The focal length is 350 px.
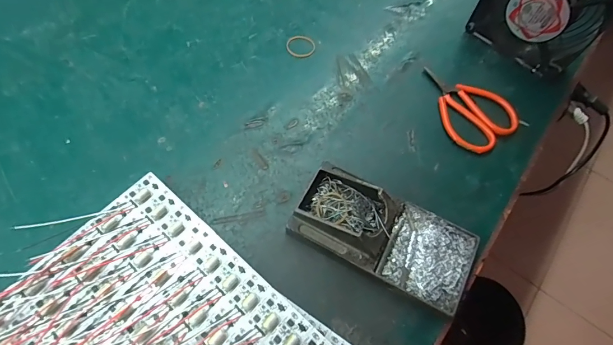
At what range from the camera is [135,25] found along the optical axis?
43.9 centimetres

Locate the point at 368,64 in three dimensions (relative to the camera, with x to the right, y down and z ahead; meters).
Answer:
(0.073, -0.127, 0.419)

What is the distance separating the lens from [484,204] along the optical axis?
352mm

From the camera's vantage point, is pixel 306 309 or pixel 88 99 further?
pixel 88 99

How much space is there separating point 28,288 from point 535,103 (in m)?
0.530

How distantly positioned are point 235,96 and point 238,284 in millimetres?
207

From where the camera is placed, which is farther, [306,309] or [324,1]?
[324,1]

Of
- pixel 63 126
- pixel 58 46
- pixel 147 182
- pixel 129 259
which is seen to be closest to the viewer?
pixel 129 259

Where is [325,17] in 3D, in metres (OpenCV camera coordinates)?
(0.024, -0.198, 0.452)

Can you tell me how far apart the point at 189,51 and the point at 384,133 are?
24.9cm

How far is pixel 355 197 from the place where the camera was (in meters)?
0.331

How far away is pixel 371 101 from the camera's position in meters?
0.396

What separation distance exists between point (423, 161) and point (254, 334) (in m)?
0.230

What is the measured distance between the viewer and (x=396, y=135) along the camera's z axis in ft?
1.247

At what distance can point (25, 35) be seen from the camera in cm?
42.8

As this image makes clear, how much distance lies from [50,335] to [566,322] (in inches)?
51.17

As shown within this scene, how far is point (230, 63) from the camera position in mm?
414

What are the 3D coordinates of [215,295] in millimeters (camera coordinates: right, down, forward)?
(-74, 100, 287)

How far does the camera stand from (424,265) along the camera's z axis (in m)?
0.307

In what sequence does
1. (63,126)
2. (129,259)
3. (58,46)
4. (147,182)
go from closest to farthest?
(129,259) < (147,182) < (63,126) < (58,46)

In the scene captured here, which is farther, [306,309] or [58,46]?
[58,46]

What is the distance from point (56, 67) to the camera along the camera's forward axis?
1.338 feet

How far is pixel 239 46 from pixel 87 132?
0.632 ft
